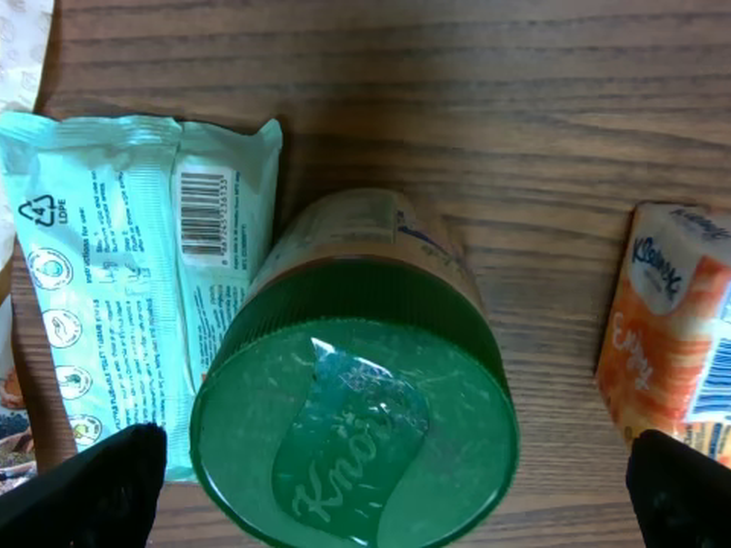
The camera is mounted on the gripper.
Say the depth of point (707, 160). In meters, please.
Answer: 0.150 meters
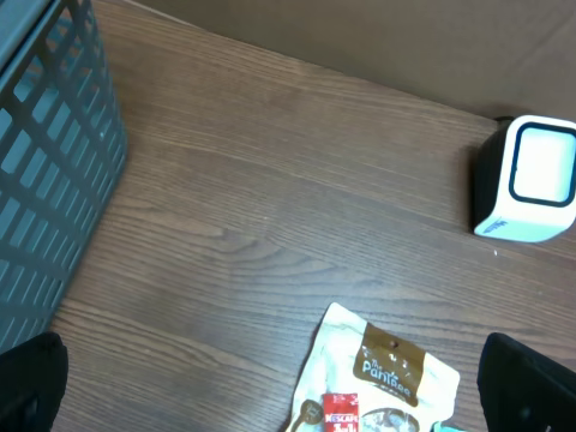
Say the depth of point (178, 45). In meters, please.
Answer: 0.503 meters
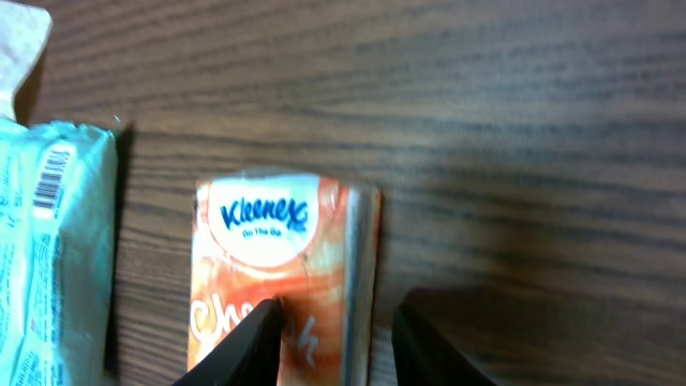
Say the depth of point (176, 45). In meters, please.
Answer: 0.138 meters
